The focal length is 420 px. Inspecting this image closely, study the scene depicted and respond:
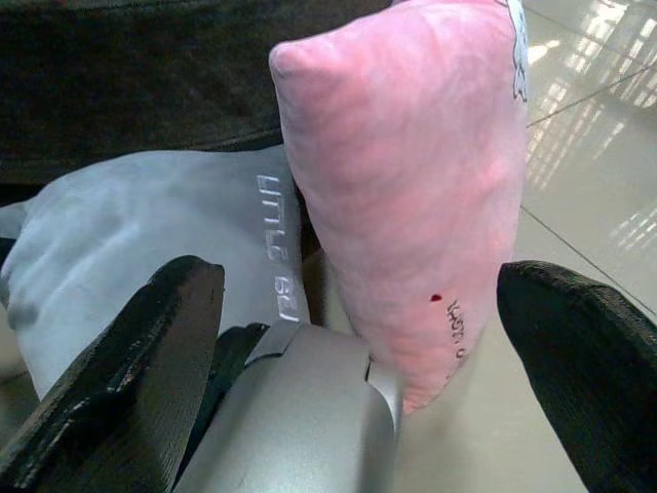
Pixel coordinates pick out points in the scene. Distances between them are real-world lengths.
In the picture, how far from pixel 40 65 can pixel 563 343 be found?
0.333 m

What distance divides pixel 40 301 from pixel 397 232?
0.747 ft

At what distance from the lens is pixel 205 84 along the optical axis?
311 mm

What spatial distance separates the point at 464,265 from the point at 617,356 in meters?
0.276

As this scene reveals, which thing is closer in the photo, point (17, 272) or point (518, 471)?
point (17, 272)

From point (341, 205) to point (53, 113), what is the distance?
0.727 feet

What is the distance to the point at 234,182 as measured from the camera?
324 millimetres

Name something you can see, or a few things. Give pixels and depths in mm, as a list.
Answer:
- pink pillow (411, 185): 259 mm

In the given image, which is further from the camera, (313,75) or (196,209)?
(196,209)

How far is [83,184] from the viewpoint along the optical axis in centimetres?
27.4

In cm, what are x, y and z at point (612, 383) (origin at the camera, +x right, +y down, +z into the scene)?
(4.6, 2.2, 6.5)

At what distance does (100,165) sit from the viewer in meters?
0.290

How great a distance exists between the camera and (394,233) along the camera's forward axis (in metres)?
0.283

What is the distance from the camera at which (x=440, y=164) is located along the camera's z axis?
10.42 inches

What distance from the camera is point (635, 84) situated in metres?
0.854

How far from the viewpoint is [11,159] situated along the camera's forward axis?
312 millimetres

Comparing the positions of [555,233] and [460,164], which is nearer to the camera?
[460,164]

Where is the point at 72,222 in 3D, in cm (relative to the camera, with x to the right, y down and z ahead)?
(-16.4, -1.5, 25.8)
